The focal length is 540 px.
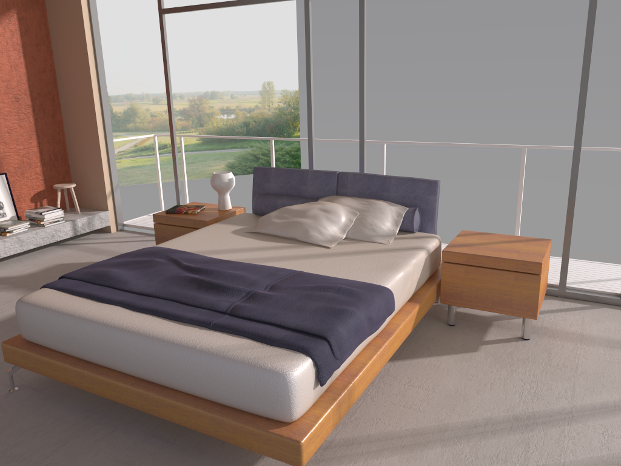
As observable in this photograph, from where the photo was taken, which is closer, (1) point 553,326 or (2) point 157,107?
(1) point 553,326

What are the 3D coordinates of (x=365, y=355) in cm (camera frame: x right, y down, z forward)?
(29, 63, 279)

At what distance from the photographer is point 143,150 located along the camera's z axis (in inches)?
885

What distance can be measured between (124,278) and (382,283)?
1.49 meters

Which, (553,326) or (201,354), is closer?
(201,354)

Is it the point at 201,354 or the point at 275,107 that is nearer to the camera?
the point at 201,354

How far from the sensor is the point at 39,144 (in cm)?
611

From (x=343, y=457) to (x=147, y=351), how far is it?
1037mm

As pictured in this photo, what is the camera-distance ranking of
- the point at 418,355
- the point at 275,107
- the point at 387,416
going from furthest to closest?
1. the point at 275,107
2. the point at 418,355
3. the point at 387,416

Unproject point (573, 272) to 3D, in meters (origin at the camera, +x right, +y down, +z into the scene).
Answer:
(2.22, 0.33, 4.54)

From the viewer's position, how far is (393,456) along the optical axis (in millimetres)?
2493

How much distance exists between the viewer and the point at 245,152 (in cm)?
2412

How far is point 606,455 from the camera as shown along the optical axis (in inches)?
96.8

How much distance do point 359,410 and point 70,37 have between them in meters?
5.25

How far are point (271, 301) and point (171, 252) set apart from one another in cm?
116

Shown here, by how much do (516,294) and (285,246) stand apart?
5.13 ft

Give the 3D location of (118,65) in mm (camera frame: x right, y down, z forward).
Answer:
(-7622, -6634, 21355)

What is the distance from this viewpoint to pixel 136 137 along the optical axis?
6.60 m

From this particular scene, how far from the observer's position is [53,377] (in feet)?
9.42

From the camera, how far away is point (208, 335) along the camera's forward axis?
8.15 feet

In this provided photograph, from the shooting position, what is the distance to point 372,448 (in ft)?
8.37

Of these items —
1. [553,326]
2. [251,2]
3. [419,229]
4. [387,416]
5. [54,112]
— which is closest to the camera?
[387,416]

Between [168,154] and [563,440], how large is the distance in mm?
22014
